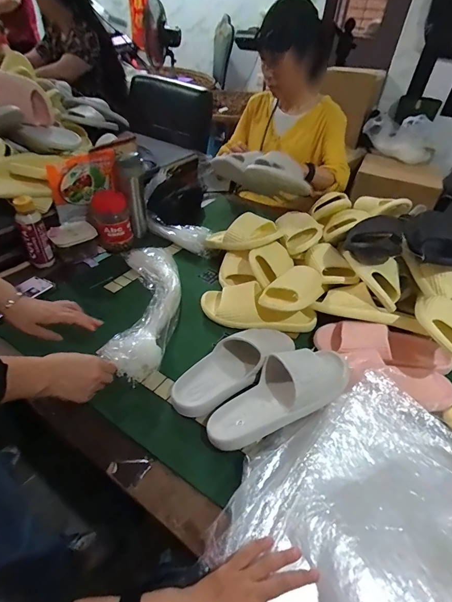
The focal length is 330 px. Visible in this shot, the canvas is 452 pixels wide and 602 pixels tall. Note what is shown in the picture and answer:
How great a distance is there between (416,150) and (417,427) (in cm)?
184.9

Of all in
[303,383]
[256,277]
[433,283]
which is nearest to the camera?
[303,383]

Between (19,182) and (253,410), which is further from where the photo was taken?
(19,182)

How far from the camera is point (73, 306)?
1.974 feet

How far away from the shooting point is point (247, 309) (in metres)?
0.710

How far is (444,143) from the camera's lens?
1.957 m

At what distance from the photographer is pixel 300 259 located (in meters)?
0.810

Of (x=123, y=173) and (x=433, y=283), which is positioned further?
(x=123, y=173)

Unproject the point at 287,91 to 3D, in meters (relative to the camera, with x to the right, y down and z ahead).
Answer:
(0.183, -0.628, 1.029)

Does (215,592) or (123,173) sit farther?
(123,173)

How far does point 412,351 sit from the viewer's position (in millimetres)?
652

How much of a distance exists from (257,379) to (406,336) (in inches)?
12.77

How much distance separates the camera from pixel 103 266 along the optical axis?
85.2cm

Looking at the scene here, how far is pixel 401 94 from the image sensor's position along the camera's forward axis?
1.956 m

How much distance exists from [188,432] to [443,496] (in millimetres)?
372

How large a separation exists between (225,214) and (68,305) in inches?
25.53

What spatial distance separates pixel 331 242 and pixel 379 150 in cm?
151.0

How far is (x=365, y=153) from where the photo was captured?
1.952m

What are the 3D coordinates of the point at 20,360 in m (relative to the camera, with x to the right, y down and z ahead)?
(-0.266, 0.077, 0.426)

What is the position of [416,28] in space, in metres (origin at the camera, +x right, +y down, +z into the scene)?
(0.983, -1.410, 1.788)

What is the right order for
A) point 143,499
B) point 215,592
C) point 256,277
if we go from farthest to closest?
point 256,277 > point 143,499 > point 215,592

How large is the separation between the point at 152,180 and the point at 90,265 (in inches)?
13.46

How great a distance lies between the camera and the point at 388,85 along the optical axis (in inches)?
77.95
